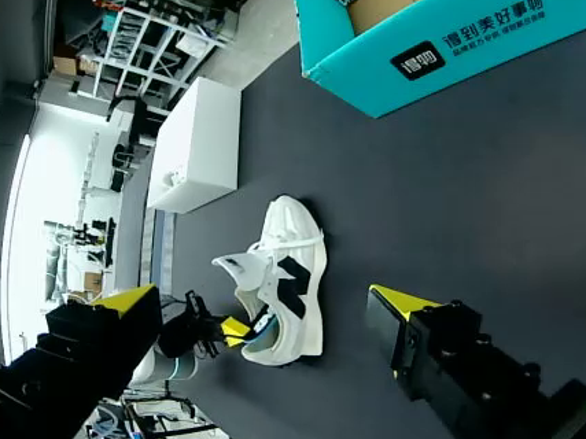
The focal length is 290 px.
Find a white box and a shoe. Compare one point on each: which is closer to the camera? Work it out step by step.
White box: at (196, 141), depth ≈ 68.5 cm
Shoe: at (279, 272), depth ≈ 42.8 cm
Compare the depths: 42.8 < 68.5
Closer to the camera: shoe
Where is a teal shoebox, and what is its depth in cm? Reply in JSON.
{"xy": [419, 43], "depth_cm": 25.8}
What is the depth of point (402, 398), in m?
0.28
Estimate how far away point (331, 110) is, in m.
0.51
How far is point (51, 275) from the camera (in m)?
1.31
